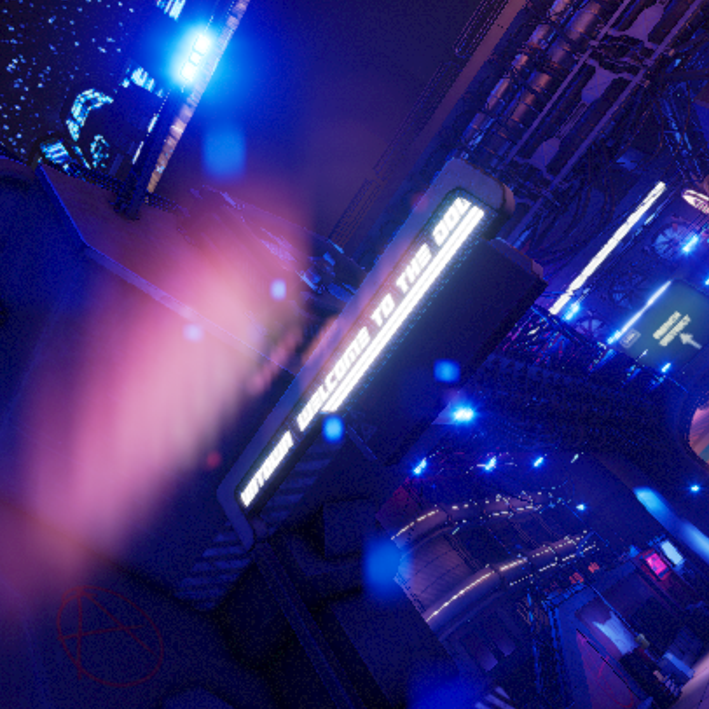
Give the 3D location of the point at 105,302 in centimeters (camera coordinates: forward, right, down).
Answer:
(809, -377, -78)

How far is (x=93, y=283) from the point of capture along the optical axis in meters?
7.99

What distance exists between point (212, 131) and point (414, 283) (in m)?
77.5

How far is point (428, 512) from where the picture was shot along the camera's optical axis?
36.2m

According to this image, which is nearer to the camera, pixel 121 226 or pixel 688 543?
pixel 121 226

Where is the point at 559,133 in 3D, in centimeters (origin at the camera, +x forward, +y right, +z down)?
(2128, 742, -813)

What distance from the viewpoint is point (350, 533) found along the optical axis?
10469mm

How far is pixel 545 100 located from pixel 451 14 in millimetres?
69966

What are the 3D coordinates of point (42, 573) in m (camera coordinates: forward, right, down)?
(8.81, -5.17, 3.62)

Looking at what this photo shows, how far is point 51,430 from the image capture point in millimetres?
8887

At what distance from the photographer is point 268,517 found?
943 cm

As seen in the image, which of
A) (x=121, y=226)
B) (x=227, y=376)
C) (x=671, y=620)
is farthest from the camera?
(x=671, y=620)

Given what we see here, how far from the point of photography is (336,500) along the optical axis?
10226 mm

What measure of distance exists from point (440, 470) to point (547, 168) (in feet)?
87.0

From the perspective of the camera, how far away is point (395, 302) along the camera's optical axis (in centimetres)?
634

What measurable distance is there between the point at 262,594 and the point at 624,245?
2169 inches

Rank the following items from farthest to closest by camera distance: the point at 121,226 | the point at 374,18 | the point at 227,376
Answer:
the point at 374,18
the point at 121,226
the point at 227,376

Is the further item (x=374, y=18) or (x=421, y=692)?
(x=374, y=18)

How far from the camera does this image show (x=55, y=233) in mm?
8497

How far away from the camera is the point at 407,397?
237 inches

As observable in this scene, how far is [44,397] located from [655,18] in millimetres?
22225

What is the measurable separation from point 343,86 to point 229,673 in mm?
74746

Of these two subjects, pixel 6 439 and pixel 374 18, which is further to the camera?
pixel 374 18
